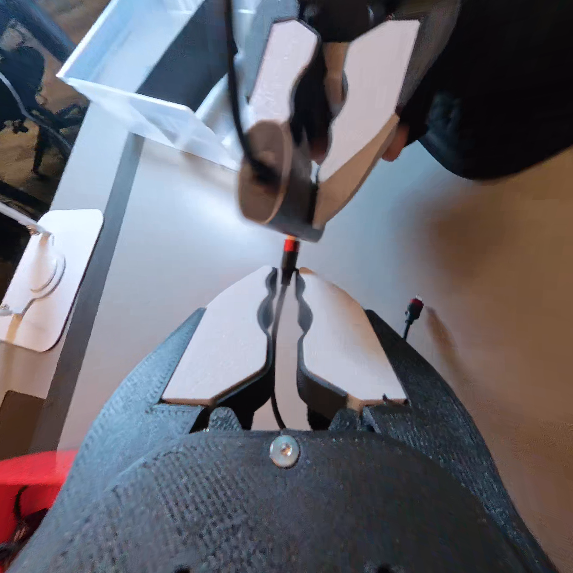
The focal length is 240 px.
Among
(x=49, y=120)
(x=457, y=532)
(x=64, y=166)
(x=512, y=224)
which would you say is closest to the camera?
(x=457, y=532)

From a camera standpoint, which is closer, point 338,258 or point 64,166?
point 338,258

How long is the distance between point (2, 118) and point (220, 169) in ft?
7.274

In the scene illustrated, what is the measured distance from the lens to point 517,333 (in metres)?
0.188

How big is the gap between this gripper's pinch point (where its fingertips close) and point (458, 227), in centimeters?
18.2

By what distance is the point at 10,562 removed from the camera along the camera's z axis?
0.790 ft

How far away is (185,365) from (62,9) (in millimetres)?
4873

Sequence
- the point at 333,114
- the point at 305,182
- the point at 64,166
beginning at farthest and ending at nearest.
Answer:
1. the point at 64,166
2. the point at 333,114
3. the point at 305,182

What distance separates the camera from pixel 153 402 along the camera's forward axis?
0.062 meters

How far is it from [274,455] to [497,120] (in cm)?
31.3

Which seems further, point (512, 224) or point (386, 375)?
point (512, 224)

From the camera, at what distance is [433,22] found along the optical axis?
3.89 inches

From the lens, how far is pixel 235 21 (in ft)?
1.095

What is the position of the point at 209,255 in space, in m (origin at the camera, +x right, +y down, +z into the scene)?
(-0.096, -0.039, 0.301)

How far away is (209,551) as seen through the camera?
3.8 centimetres

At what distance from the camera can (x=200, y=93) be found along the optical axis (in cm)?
36.3

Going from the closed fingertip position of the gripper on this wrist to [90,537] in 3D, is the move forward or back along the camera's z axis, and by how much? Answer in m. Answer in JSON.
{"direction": "back", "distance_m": 0.105}

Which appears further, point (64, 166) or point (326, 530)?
point (64, 166)

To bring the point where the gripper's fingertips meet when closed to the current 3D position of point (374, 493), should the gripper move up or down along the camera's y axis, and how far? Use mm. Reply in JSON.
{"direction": "down", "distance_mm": 47}

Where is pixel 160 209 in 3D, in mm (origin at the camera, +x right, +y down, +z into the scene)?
(-183, -113, 350)

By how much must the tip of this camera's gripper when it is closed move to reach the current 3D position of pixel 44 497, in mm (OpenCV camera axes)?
(-275, 249, 129)

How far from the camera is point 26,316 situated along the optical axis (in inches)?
14.63

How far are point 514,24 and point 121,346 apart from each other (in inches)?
18.65

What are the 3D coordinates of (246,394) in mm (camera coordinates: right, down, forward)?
(-11, 31, 69)

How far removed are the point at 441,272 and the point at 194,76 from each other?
0.417 m

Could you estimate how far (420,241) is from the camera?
0.228 meters

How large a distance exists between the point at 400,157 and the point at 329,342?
260 millimetres
